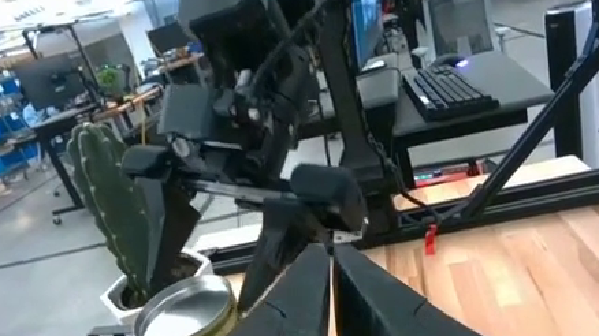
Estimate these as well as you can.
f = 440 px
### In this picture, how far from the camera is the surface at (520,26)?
Close to 466.9cm.

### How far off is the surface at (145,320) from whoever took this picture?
28.4cm, roughly.

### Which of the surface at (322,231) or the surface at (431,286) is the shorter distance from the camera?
Should be the surface at (322,231).

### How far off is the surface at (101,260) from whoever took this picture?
Around 324.7cm.

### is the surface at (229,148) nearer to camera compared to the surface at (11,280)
yes

